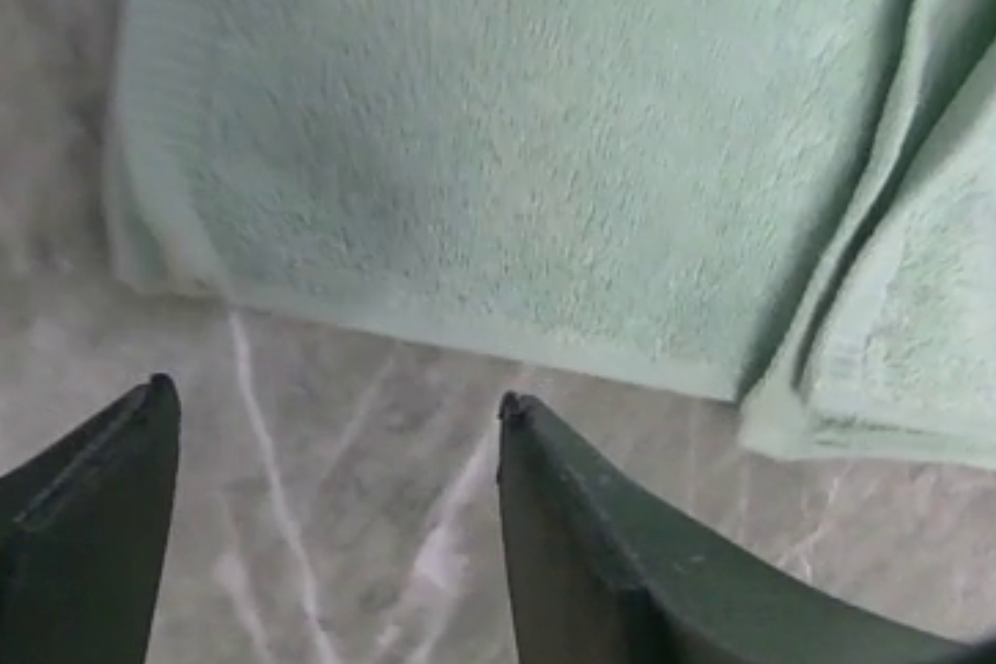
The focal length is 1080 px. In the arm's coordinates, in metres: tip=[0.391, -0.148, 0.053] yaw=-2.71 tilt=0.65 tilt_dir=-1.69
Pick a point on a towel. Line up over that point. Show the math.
Towel: at (547, 34)
Spot straight below the gripper: (254, 312)
Offset right in the picture ≈ 0.053 m
Offset up in the picture ≈ 0.046 m
Picture right, in the arm's axes = (cos(yaw), sin(yaw)) = (cos(-2.71), sin(-2.71)) = (-0.908, -0.418)
Picture up, in the arm's axes = (-sin(yaw), cos(yaw)) = (0.418, -0.908)
Move = offset right × picture right + offset up × picture up = 0.053 × (-0.908, -0.418) + 0.046 × (0.418, -0.908) = (-0.029, -0.064) m
Target = tip + move = (0.391, -0.148) + (-0.029, -0.064) = (0.362, -0.212) m
Distance to move = √((-0.029)² + (-0.064)²) = 0.070 m
Lined up before moving (within 0.02 m)? 0.070 ≥ 0.02, so no
